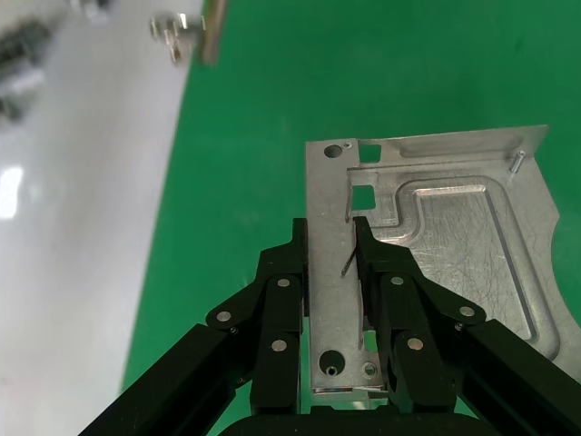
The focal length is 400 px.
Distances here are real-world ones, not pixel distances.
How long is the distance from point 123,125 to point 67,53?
0.169 m

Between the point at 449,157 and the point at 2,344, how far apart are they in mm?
484

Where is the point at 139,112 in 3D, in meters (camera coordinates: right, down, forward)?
(-0.182, -0.128, 0.483)

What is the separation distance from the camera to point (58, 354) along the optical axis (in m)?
0.407

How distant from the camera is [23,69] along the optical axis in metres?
0.554

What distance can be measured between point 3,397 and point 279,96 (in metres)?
0.412

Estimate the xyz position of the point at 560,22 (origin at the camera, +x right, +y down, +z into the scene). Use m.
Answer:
(0.194, -0.141, 0.277)

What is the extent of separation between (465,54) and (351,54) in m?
0.084

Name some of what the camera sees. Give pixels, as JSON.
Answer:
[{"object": "plate", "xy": [454, 246]}]

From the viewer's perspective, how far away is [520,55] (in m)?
0.275

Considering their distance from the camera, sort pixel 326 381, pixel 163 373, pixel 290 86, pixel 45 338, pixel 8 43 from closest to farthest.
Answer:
pixel 163 373 < pixel 326 381 < pixel 290 86 < pixel 45 338 < pixel 8 43

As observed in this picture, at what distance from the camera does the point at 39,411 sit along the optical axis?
39.3 centimetres

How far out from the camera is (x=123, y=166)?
46.1 cm

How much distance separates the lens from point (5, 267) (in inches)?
18.09

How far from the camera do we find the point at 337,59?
311 mm

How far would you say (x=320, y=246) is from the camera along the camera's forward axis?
159 millimetres

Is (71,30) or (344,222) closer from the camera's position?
(344,222)

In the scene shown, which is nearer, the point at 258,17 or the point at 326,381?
the point at 326,381
